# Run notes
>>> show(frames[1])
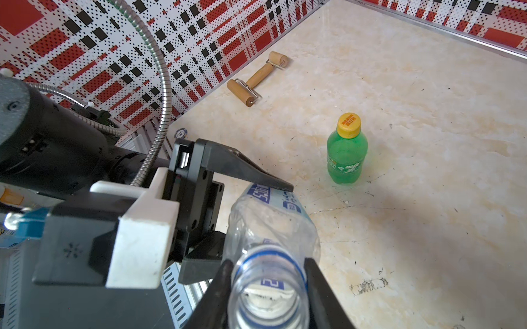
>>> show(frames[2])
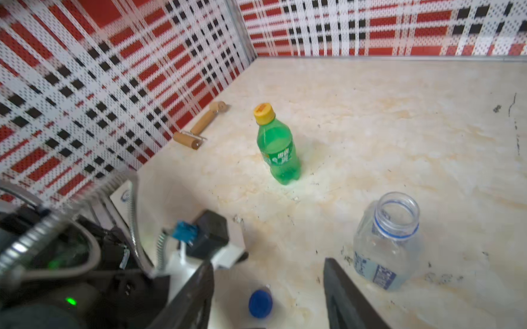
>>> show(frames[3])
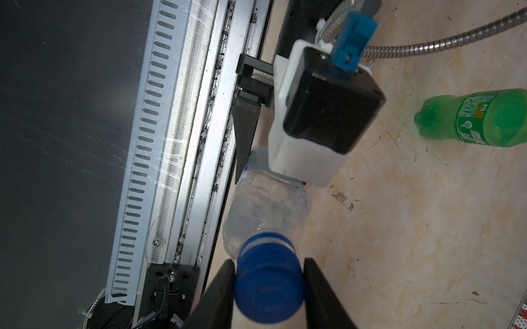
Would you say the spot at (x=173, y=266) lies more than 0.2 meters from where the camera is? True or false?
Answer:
True.
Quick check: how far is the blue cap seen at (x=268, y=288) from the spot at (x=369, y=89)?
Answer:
Around 0.083 meters.
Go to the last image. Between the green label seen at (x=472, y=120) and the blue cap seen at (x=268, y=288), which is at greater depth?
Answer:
The green label.
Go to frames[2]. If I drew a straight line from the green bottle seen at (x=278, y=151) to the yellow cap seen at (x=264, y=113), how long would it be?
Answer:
Around 0.065 meters.
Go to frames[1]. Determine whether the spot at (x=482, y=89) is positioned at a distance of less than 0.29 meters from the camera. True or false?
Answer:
False.
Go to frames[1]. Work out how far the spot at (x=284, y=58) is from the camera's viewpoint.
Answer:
Around 0.557 meters.
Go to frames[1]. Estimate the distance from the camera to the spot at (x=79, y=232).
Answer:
Around 0.082 meters.
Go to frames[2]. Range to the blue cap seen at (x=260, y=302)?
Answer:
Around 0.290 meters.
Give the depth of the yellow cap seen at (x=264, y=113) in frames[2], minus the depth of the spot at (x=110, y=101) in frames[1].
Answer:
-0.266 meters.
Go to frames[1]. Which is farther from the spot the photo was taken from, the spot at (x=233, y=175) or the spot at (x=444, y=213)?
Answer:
The spot at (x=444, y=213).
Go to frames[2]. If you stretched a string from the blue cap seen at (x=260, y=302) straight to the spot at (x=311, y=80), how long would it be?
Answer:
Around 0.547 meters.
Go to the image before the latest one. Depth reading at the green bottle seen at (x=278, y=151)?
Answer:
Around 0.328 meters.
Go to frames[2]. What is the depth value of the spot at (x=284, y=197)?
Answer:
Around 0.385 meters.
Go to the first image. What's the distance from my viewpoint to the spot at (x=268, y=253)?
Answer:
Around 0.083 meters.
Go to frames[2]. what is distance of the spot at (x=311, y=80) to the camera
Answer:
Around 0.600 meters.
